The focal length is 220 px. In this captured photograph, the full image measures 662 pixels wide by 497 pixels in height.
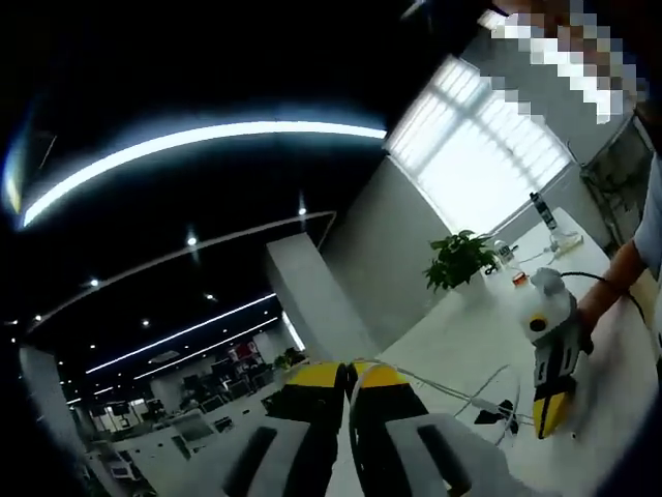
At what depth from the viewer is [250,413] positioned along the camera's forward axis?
1.604 m

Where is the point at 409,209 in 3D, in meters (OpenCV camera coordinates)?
(0.828, -0.635, 2.548)

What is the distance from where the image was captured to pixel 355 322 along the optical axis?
2.922 metres

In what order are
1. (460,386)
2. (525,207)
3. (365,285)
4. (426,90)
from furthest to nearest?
1. (365,285)
2. (426,90)
3. (525,207)
4. (460,386)

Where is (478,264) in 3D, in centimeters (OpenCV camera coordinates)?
(58.3, 1.4, 80.2)

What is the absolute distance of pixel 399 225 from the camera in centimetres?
272.9

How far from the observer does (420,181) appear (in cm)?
236.3

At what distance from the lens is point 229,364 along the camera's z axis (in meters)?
3.995

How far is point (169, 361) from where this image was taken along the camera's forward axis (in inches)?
159.82

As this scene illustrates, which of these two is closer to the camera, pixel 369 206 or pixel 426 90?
pixel 426 90

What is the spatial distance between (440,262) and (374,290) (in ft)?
8.258

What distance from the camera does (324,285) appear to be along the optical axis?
3023 millimetres

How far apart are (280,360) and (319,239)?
2.923 m

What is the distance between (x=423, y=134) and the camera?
2086 mm

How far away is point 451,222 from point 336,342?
2044mm

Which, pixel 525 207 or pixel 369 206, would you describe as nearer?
pixel 525 207

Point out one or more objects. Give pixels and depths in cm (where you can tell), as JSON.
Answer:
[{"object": "strap", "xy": [499, 414]}, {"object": "white earphone cable", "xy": [444, 391]}, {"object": "potted plant", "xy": [460, 258], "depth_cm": 83.8}]

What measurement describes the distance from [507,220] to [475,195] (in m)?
0.435
